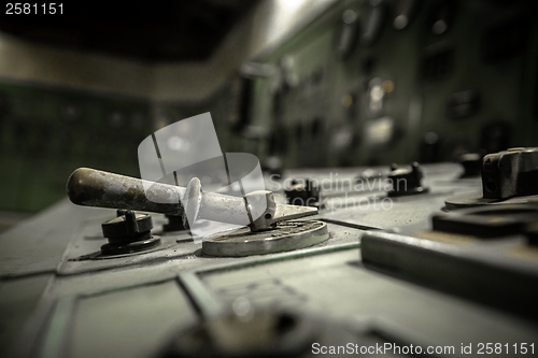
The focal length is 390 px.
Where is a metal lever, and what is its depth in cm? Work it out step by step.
Position in the image: (179, 200)
Opposite edges: (67, 185), (316, 213)
Size in the image = sqrt((316 - 67)**2 + (213 - 185)**2) = 251 px
True size ~ 19.6 cm
Distance = focal length * true size / size in the image = 390 * 19.6 / 251 = 30.5 cm
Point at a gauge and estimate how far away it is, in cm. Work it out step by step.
Position in the image: (348, 32)
Opposite edges: (343, 57), (352, 10)
Size in the image = sqrt((352 - 343)**2 + (57 - 10)**2) = 48 px
True size ~ 14.6 cm
Distance = focal length * true size / size in the image = 390 * 14.6 / 48 = 118.6 cm
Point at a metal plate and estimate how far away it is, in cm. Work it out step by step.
Position in the image: (268, 240)
Opposite edges: (202, 249), (327, 230)
Size in the image = sqrt((327 - 202)**2 + (249 - 230)**2) = 126 px
True size ~ 9.5 cm
Distance = focal length * true size / size in the image = 390 * 9.5 / 126 = 29.4 cm
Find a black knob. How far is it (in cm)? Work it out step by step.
Position in the image: (128, 233)
Opposite edges: (104, 237), (152, 227)
Size in the image = sqrt((152 - 104)**2 + (237 - 227)**2) = 49 px
True size ~ 4.3 cm
Distance = focal length * true size / size in the image = 390 * 4.3 / 49 = 34.2 cm
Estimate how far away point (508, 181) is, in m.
0.312
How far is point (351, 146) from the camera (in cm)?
117.5
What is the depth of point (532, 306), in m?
0.171
